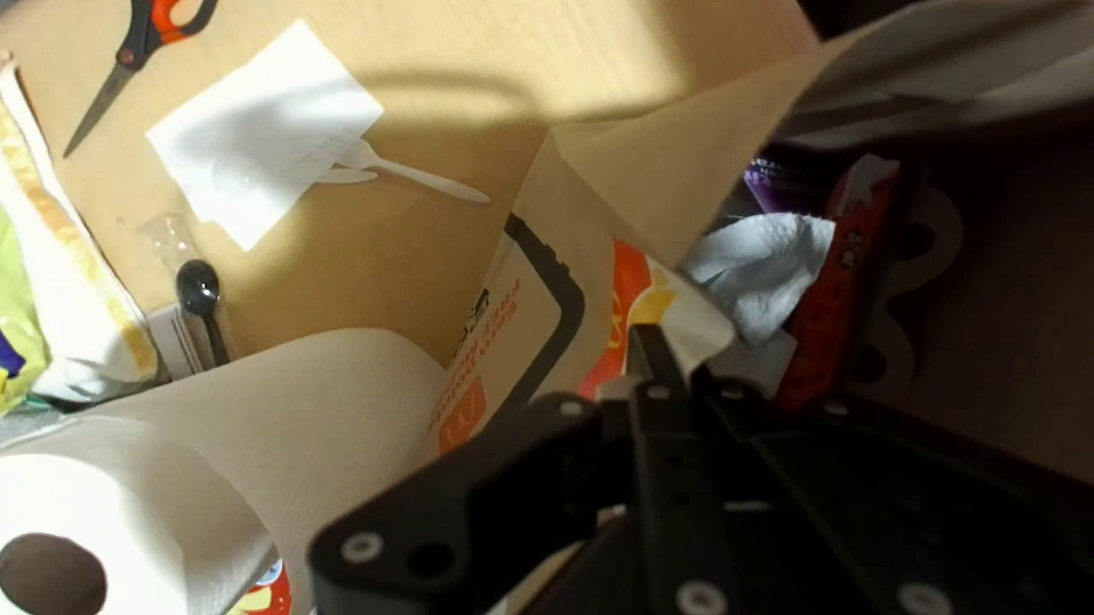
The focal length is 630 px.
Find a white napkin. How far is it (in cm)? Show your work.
Position in the image: (265, 128)
Opposite edges: (188, 200), (339, 61)
Size in the image = sqrt((339 - 188)**2 + (200 - 61)**2) = 205 px
True size ~ 17.5 cm
Depth = focal length * true size / size in the image = 630 * 17.5 / 205 = 53.8 cm
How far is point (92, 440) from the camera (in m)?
0.241
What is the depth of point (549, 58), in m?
0.490
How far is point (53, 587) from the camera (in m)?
0.246
